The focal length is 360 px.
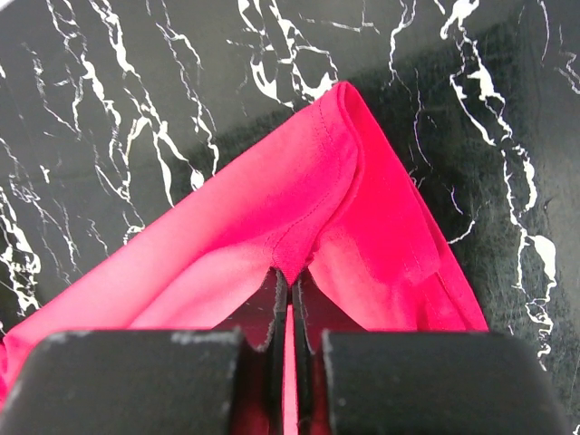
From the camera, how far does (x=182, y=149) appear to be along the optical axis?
25.9cm

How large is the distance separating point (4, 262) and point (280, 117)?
34.1 cm

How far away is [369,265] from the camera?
0.680 feet

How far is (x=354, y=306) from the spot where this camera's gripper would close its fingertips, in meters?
0.08

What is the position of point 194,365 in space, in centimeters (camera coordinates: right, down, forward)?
(-0.9, 1.3, 3.2)

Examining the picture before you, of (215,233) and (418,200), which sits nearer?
(418,200)

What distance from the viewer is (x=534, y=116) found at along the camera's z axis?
0.600 ft

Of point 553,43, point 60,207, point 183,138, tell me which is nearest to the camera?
point 553,43

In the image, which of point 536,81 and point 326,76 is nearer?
point 536,81

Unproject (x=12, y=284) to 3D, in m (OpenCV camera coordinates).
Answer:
(-0.296, 0.066, 0.369)

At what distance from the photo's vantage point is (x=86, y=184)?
30.0 cm

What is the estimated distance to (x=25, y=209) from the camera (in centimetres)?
33.4

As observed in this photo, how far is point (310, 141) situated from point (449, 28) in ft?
0.31

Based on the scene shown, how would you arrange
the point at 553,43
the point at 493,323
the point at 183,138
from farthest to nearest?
the point at 183,138 > the point at 493,323 > the point at 553,43

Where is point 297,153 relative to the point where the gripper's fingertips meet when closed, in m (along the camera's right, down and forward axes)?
(0.004, -0.059, 0.056)

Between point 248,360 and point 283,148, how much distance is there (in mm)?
178

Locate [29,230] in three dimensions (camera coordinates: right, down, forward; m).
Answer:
(-0.256, 0.009, 0.339)

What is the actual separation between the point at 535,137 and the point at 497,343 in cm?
19.4

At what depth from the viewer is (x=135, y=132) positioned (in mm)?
270

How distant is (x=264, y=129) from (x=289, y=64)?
43 mm

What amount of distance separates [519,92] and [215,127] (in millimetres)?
184

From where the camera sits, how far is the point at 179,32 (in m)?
0.24

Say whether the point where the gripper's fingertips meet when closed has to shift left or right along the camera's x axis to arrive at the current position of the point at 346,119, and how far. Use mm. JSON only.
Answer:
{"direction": "right", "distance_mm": 31}

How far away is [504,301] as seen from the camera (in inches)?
8.25

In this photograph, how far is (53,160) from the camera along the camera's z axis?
0.31m

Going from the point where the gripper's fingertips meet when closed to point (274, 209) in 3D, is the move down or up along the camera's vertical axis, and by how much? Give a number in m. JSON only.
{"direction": "up", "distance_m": 0.026}
